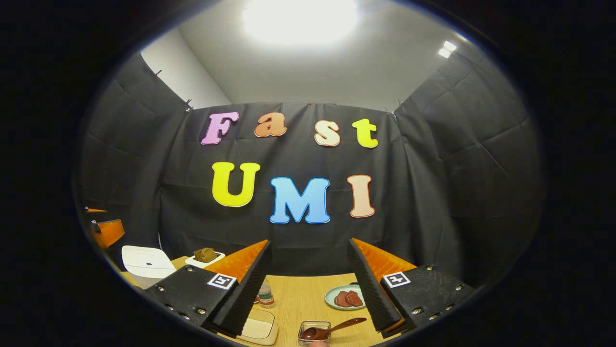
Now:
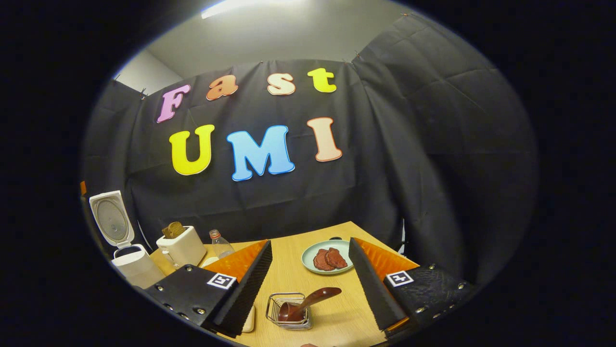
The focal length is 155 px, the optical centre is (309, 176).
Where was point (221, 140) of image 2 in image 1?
[265, 181]
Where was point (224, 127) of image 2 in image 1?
[269, 169]
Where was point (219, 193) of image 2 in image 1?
[254, 229]
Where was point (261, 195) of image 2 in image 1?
[294, 238]
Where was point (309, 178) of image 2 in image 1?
[341, 230]
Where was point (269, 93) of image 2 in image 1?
[315, 142]
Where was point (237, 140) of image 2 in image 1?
[280, 185]
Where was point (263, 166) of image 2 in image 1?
[300, 215]
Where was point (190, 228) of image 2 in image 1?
[222, 256]
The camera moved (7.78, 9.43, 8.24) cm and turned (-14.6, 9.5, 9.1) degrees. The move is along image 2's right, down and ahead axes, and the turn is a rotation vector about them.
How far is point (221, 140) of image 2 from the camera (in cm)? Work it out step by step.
Same point in image 1: (265, 181)
Lens distortion: too large to triangulate
Depth by eye ≈ 74.6 cm
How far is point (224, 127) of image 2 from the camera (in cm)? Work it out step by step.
Same point in image 1: (269, 169)
Lens distortion: too large to triangulate
Depth by eye ≈ 75.0 cm
